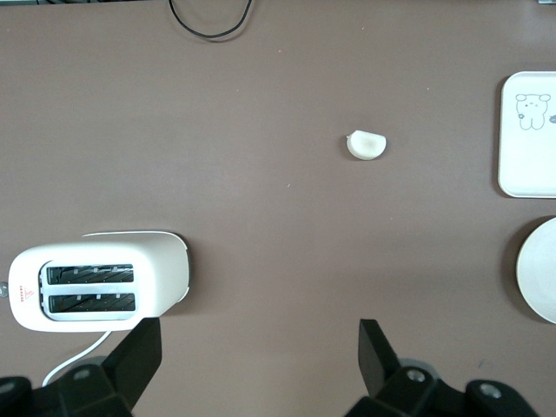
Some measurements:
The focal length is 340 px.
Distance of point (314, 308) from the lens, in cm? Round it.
63 cm

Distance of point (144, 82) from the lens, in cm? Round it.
62 cm

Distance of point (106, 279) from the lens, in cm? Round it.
51 cm

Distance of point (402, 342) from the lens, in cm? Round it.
62 cm

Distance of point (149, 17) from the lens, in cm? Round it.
62 cm

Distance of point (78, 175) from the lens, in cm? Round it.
63 cm

